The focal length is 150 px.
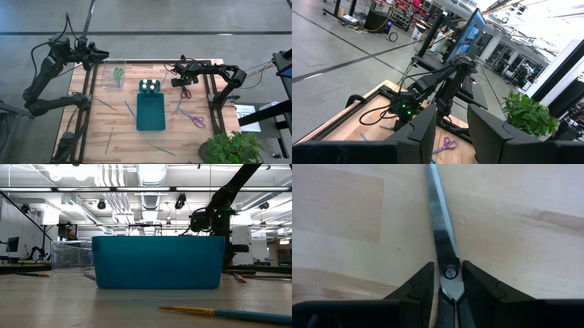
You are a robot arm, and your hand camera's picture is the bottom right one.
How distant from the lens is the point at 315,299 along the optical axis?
11.1 centimetres

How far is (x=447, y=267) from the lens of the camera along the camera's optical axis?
92mm

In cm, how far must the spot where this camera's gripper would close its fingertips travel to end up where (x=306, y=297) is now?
11.0

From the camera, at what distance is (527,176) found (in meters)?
0.085

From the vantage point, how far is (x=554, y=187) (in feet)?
0.284

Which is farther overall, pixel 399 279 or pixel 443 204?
pixel 399 279

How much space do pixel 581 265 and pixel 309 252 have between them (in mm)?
187

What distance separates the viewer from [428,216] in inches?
3.47

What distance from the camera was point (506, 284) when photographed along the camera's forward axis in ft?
0.230

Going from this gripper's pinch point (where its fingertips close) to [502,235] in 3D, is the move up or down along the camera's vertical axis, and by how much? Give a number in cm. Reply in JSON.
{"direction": "up", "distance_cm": 2.4}

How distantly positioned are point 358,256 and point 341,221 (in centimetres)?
2.5

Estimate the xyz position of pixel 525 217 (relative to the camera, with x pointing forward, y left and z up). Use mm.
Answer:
(92, -55, 17)

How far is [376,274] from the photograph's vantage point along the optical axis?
0.104 m

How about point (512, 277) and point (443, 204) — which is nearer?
point (443, 204)

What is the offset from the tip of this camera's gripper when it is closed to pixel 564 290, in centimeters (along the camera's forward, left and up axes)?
(0.0, -8.4, -1.5)

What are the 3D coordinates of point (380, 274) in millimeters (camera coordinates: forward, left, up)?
(104, 39, -21)

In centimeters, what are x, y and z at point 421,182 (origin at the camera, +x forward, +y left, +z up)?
(8.2, 0.9, 3.4)

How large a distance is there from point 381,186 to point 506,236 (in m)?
0.083

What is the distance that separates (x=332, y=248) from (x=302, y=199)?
0.110 feet

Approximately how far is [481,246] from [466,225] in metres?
0.017

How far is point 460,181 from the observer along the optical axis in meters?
0.084

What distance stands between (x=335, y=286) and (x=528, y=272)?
139mm

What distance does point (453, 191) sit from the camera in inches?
3.34

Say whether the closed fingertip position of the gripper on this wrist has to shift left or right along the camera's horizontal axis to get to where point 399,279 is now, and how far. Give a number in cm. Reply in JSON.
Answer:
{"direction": "left", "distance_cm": 3.7}
